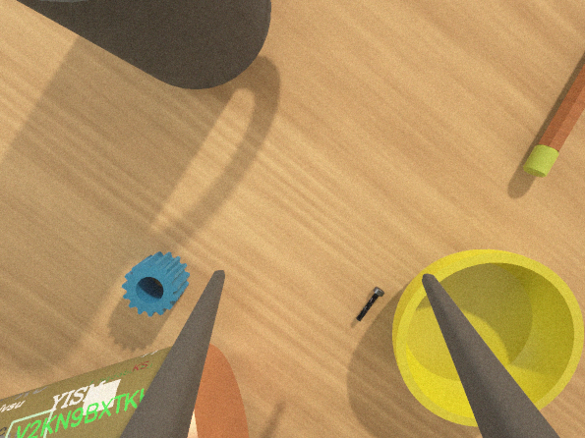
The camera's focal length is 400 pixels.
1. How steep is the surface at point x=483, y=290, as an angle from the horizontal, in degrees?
0 deg.
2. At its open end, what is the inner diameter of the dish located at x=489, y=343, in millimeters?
77 mm.
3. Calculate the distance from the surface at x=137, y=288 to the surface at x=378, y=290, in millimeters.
118 mm.
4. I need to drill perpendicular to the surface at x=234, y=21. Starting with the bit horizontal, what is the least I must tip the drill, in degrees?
0 deg.
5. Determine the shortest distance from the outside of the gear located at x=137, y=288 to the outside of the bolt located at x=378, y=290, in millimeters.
89 mm.
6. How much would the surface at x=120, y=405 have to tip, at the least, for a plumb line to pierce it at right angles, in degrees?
55 deg.
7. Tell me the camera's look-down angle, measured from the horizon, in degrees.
81 deg.
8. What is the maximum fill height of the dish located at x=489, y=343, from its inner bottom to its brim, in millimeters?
23 mm.
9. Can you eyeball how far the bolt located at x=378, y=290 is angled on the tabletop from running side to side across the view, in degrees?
57 deg.
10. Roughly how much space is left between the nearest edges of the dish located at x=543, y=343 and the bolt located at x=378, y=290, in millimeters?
8 mm.
